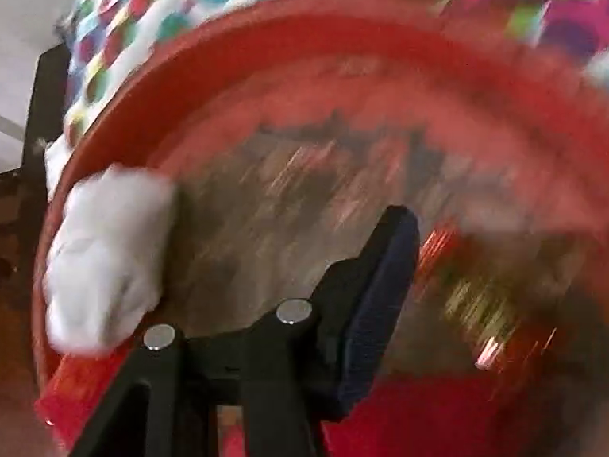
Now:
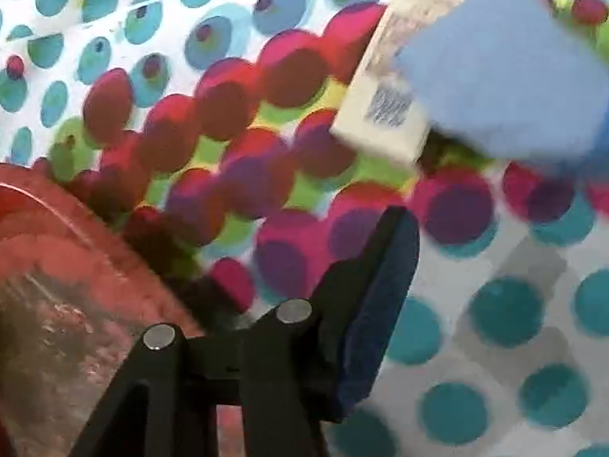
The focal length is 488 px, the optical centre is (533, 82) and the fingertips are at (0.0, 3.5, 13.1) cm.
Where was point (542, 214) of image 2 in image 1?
out of view
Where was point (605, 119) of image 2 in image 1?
out of view
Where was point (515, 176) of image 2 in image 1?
out of view
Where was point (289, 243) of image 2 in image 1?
[572, 20]
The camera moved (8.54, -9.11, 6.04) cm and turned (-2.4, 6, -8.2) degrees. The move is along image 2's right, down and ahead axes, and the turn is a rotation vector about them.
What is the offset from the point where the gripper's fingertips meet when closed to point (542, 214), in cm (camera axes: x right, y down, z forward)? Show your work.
In image 1: out of view, so can't triangulate
Estimated depth ≈ 16.1 cm
Right of the camera = (x − centre x) × depth / focal length = (542 − 533) × 16.1 / 488 = 0.3 cm
Down from the camera = (y − centre y) × depth / focal length = (214 − 82) × 16.1 / 488 = 4.4 cm
Offset = (right, down, depth) − fingertips = (0.3, 4.4, 16.1) − (0.0, 3.5, 13.1) = (0.3, 0.9, 3.0) cm
Would closing now pinch that exact spot? no
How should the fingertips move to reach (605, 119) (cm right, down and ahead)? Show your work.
In image 1: out of view, so can't triangulate
Estimated depth ≈ 11.2 cm
Right of the camera = (x − centre x) × depth / focal length = (605 − 533) × 11.2 / 488 = 1.7 cm
Down from the camera = (y − centre y) × depth / focal length = (119 − 82) × 11.2 / 488 = 0.8 cm
Offset = (right, down, depth) − fingertips = (1.7, 0.8, 11.2) − (0.0, 3.5, 13.1) = (1.7, -2.7, -1.9) cm
Would closing now pinch that exact spot? no
